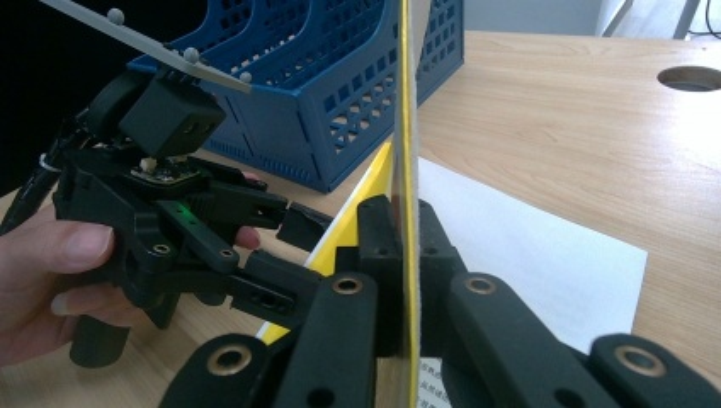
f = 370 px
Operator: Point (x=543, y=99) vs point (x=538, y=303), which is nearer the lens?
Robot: point (x=538, y=303)
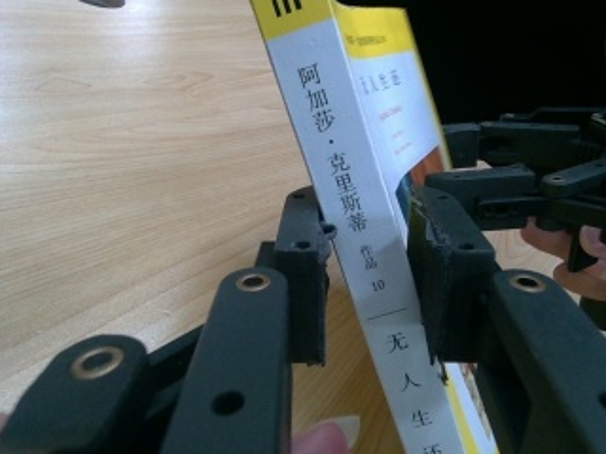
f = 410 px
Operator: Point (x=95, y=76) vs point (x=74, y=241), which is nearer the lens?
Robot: point (x=74, y=241)
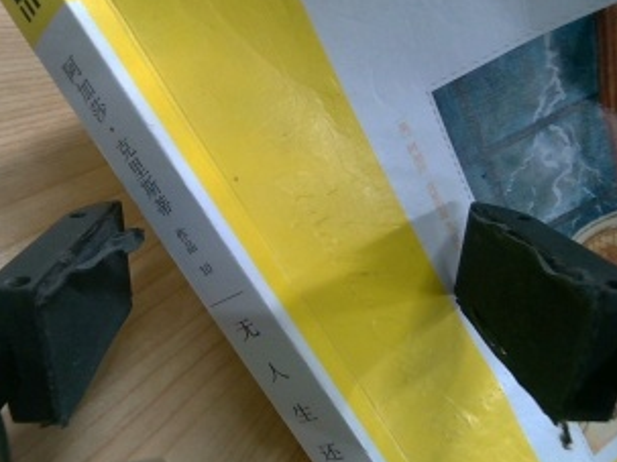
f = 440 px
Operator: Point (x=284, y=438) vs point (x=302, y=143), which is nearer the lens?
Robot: point (x=302, y=143)
